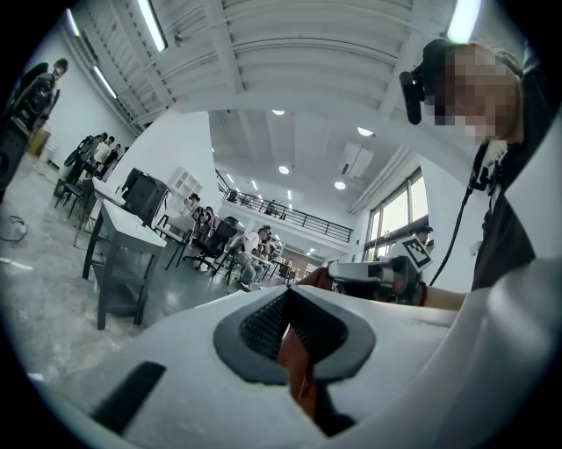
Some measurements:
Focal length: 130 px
Next, the distance between the point at column 315, row 277 and point column 272, row 181. Report lengths in centimetres. Spell it out.
seven hundred eighty-five centimetres

Say which is more distant from the camera: the point at column 315, row 277 or point column 210, row 160.
point column 210, row 160

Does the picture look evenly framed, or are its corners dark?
The corners are dark

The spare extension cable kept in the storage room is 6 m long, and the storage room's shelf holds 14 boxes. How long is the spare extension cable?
The spare extension cable is 6 m long.

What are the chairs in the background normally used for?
Sitting on

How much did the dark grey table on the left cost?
Can't tell from the photo

Give me the range from the camera to point column 173, row 230. Report lengths in centimetres. Spell it out.
two hundred sixty-eight centimetres

